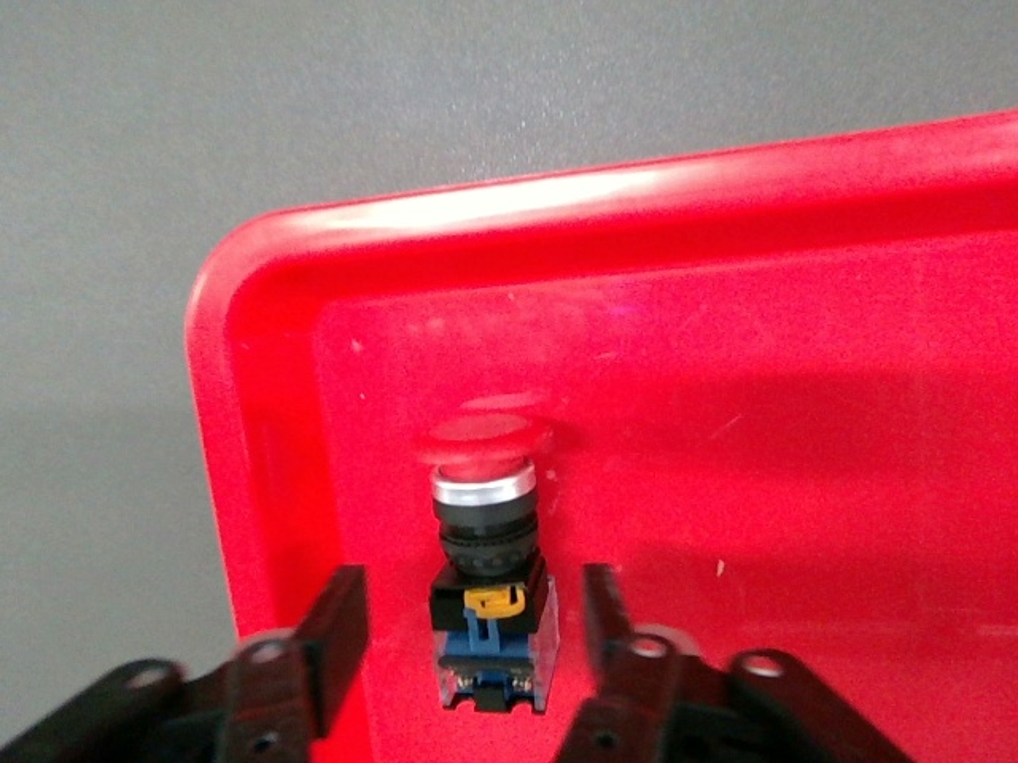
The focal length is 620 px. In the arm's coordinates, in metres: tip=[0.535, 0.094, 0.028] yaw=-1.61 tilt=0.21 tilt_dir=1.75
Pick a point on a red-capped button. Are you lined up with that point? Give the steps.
Red-capped button: at (485, 525)
Going straight down, the gripper lands at: (476, 619)
Gap right in the picture ≈ 0.001 m
Gap up in the picture ≈ 0.025 m
Picture right, in the arm's axes = (cos(yaw), sin(yaw)) = (cos(-1.61), sin(-1.61)) = (-0.039, -0.999)
Picture up, in the arm's axes = (-sin(yaw), cos(yaw)) = (0.999, -0.039)
Move = gap right · picture right + gap up · picture up = 0.001 · (-0.039, -0.999) + 0.025 · (0.999, -0.039) = (0.025, -0.002) m
Target = tip + move = (0.535, 0.094) + (0.025, -0.002) = (0.560, 0.092) m
Distance to move = √(0.025² + (-0.002)²) = 0.025 m
Lined up (within 0.02 m)? 0.025 ≥ 0.02, so no
